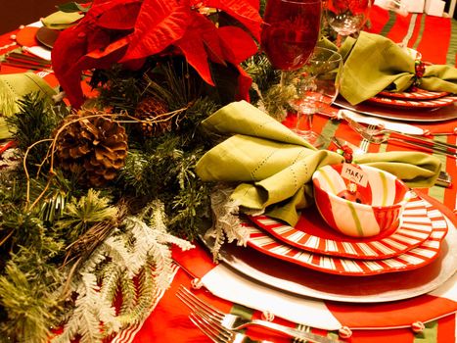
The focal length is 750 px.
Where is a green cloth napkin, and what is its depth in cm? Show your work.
Pixel: (282, 162)
Endpoints: (205, 154), (434, 177)
Apparent span = √((434 − 205)² + (177 − 154)²) = 230 px
Physical span ≈ 33.6 cm
Depth = focal length × physical span / apparent span = 750 × 33.6 / 230 = 109.6 cm
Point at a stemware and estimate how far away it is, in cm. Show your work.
Pixel: (316, 90)
Endpoints: (303, 137), (327, 49)
Apparent span = √((327 − 303)² + (137 − 49)²) = 91 px
Physical span ≈ 16.4 cm
Depth = focal length × physical span / apparent span = 750 × 16.4 / 91 = 135.2 cm
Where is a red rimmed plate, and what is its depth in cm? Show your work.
Pixel: (352, 265)
Endpoints: (249, 245), (438, 251)
Apparent span = √((438 − 249)² + (251 − 245)²) = 189 px
Physical span ≈ 25.1 cm
Depth = focal length × physical span / apparent span = 750 × 25.1 / 189 = 99.6 cm
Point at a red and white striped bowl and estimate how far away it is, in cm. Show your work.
Pixel: (366, 212)
Endpoints: (314, 194), (403, 208)
Apparent span = √((403 − 314)² + (208 − 194)²) = 90 px
Physical span ≈ 12.4 cm
Depth = focal length × physical span / apparent span = 750 × 12.4 / 90 = 103.3 cm
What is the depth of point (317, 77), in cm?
134.0
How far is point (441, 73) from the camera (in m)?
1.569
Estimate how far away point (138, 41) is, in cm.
108.1
